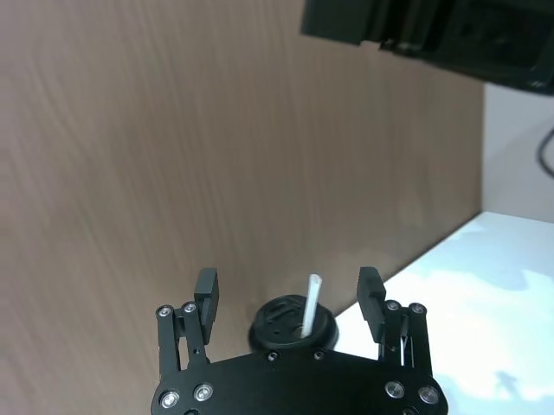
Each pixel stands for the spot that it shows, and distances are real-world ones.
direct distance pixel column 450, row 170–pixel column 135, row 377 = 22.8 inches
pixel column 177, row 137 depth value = 12.4 inches
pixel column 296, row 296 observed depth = 14.5 inches
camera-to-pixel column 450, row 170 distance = 23.9 inches
